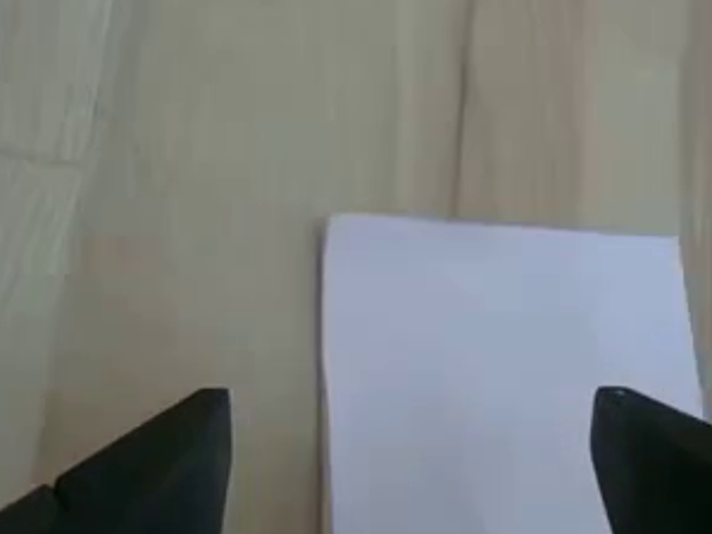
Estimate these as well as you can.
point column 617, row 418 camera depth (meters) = 0.095
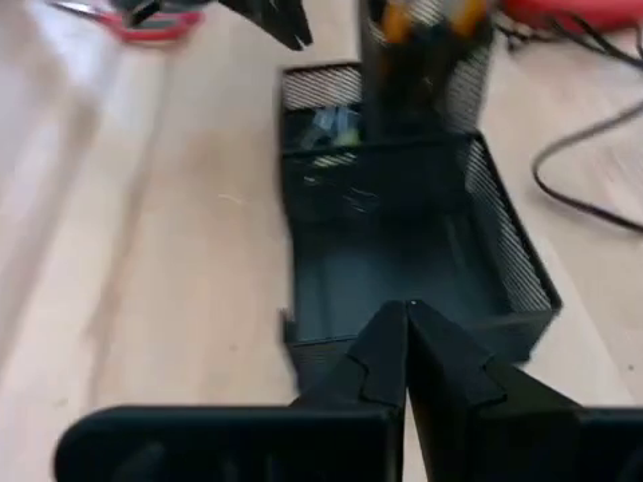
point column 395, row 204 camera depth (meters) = 0.235
